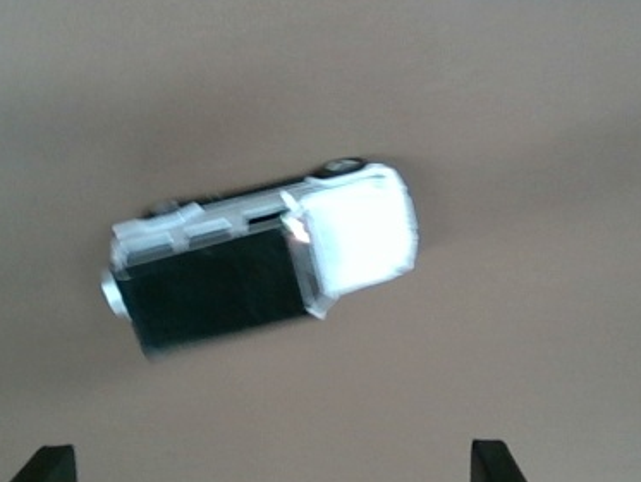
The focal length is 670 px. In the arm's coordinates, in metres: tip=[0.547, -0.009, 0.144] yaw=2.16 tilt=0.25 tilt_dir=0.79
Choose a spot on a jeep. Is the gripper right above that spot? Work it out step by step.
Jeep: pixel (263, 267)
Going straight down, the gripper lands at: (279, 273)
Gap right in the picture ≈ -0.006 m
Gap up in the picture ≈ 0.003 m
Picture right, in the arm's axes = (cos(yaw), sin(yaw)) = (cos(2.16), sin(2.16)) = (-0.556, 0.831)
Picture up, in the arm's axes = (-sin(yaw), cos(yaw)) = (-0.831, -0.556)
Move = gap right × picture right + gap up × picture up = -0.006 × (-0.556, 0.831) + 0.003 × (-0.831, -0.556) = (0.001, -0.007) m
Target = tip + move = (0.547, -0.009) + (0.001, -0.007) = (0.548, -0.016) m
Length of the move = √(0.001² + (-0.007)²) = 0.007 m
Lined up (within 0.02 m)? 0.007 < 0.02, so yes
